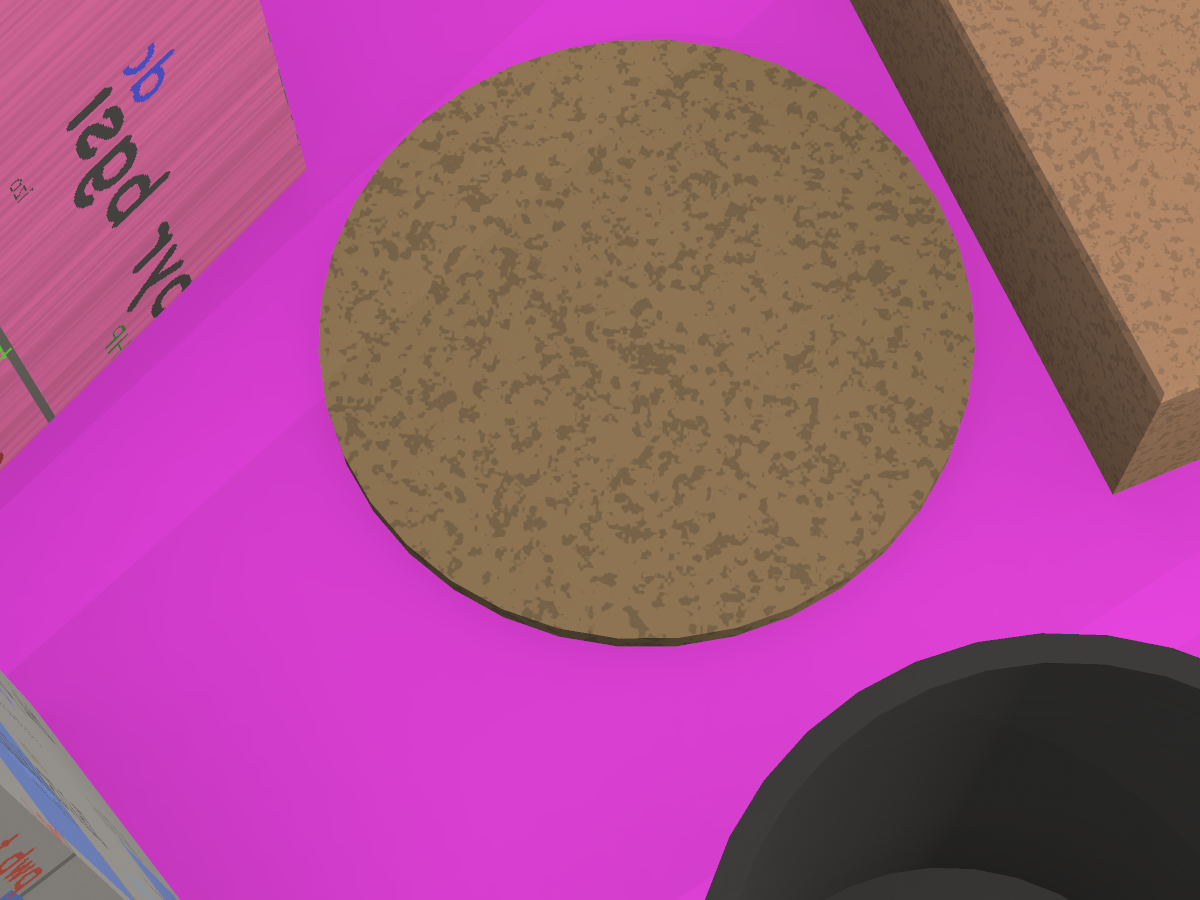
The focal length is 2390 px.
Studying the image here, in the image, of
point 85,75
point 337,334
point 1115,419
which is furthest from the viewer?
point 337,334

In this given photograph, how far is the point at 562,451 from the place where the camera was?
1.145 feet

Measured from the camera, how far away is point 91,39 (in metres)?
0.298

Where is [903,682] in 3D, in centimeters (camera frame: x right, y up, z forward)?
(2.9, -2.3, 23.3)

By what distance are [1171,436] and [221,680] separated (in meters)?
0.138

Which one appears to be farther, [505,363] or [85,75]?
[505,363]

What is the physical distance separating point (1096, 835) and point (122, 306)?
0.158 meters

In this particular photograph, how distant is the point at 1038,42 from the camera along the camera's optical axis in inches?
13.18

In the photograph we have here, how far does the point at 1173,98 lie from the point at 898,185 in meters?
0.048

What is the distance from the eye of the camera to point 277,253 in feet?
1.200

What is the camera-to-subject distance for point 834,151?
0.366m

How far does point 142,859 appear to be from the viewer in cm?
30.8

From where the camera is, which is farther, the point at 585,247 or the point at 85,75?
the point at 585,247

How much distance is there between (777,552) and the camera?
0.343 meters

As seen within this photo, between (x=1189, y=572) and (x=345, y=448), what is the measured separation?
123 millimetres

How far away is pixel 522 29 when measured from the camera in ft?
1.245

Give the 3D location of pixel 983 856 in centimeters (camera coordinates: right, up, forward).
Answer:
(5.1, -5.4, 31.8)
